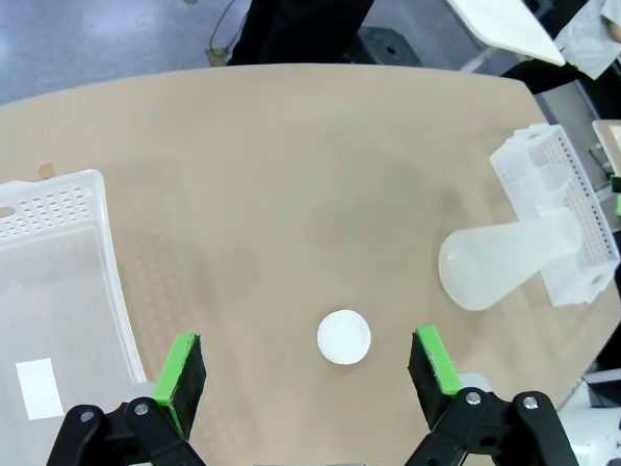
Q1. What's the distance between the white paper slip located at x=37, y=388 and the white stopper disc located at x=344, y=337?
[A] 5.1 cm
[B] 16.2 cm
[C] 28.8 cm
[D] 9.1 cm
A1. [C]

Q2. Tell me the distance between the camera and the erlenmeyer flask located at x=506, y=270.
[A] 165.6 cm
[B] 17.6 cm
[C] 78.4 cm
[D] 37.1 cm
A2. [D]

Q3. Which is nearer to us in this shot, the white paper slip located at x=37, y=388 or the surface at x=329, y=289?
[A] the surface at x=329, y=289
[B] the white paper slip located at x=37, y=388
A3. [B]

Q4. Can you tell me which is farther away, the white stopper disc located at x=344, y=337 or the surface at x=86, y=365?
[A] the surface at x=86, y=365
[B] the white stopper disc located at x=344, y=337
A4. [B]

